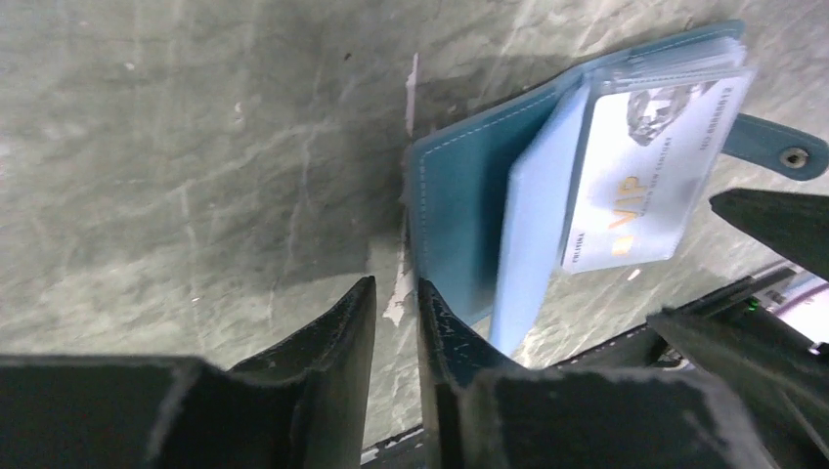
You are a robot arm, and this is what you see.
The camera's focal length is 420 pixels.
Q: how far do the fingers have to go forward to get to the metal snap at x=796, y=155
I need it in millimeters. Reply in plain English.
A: The approach depth from the fingertips to the metal snap at x=796, y=155 is about 65 millimeters.
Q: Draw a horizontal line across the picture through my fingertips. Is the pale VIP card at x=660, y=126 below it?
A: No.
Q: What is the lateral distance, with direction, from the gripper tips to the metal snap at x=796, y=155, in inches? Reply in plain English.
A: The lateral offset of the metal snap at x=796, y=155 from the gripper fingertips is 6.8 inches to the right.
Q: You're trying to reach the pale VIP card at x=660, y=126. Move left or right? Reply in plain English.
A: To center on the pale VIP card at x=660, y=126, the arm must translate right.
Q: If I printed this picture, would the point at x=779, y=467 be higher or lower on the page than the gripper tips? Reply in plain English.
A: The point at x=779, y=467 is lower in the picture.
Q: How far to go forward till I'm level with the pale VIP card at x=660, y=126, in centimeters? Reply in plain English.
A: Measured along the approach axis, the fingertips are short of the pale VIP card at x=660, y=126 by 4.9 centimeters.
